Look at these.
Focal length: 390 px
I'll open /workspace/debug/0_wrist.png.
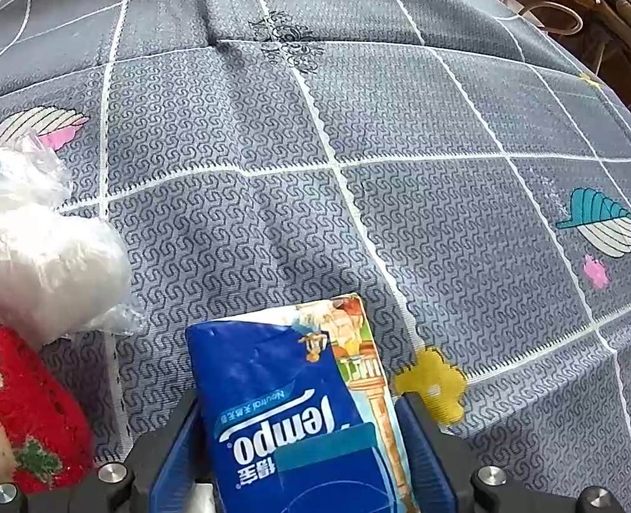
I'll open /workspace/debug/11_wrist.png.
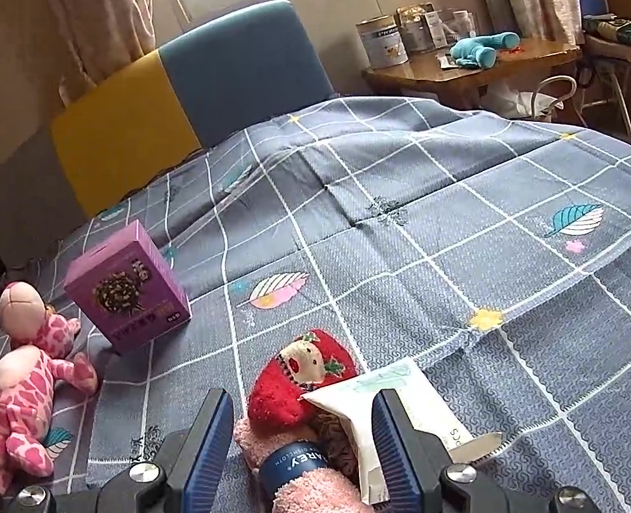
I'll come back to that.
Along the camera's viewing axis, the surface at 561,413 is 196 millimeters out.
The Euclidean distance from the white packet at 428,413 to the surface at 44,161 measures 1137 millimeters.
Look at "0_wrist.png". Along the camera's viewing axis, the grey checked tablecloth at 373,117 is 189 millimeters out.
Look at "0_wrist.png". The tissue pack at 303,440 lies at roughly 88 millimeters from the camera.
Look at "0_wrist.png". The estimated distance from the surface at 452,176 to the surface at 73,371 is 182 millimeters.
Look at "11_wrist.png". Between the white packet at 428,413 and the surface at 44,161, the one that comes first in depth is the white packet at 428,413.
